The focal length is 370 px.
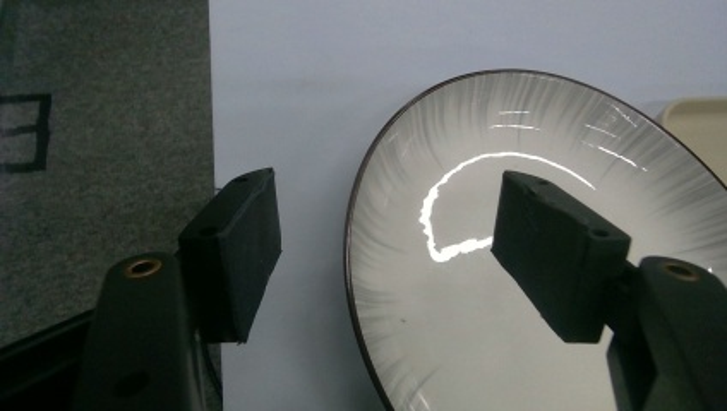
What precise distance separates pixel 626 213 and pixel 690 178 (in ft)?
0.10

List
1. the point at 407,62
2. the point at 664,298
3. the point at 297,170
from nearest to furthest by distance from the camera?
the point at 664,298
the point at 297,170
the point at 407,62

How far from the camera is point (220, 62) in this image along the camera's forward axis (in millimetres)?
180

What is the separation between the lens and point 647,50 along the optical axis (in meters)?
0.25

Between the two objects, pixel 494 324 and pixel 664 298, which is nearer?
pixel 664 298

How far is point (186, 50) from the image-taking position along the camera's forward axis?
0.98 meters

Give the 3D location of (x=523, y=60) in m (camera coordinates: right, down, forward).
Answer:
(0.095, -0.087, 0.221)

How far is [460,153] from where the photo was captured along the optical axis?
0.17m

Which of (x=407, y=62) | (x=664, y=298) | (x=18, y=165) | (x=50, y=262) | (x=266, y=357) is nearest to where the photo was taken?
(x=664, y=298)

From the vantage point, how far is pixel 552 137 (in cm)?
18.3

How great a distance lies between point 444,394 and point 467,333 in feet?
0.08

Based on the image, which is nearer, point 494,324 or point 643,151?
point 494,324

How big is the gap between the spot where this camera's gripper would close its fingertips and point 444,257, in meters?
0.06

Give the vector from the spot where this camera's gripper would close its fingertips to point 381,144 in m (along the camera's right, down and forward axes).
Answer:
(0.002, -0.018, 0.030)

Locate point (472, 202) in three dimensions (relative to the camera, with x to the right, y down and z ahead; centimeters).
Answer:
(4.9, -0.1, 16.7)

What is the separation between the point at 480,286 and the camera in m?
0.15

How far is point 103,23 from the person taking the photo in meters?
0.97

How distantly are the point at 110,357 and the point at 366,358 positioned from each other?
0.07 meters

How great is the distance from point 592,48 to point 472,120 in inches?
5.23

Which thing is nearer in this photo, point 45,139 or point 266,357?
point 266,357

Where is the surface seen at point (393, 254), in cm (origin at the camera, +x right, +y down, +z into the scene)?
(1.2, 1.9, 14.9)

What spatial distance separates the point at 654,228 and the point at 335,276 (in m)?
0.15

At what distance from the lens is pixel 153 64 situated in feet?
3.10

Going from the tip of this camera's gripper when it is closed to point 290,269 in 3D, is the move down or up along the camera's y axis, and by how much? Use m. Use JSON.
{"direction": "down", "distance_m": 0.030}

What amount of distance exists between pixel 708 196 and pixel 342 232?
0.549 feet

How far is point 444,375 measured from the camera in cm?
13.4

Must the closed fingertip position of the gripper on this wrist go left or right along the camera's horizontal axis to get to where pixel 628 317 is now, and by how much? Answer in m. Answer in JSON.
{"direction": "right", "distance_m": 0.047}
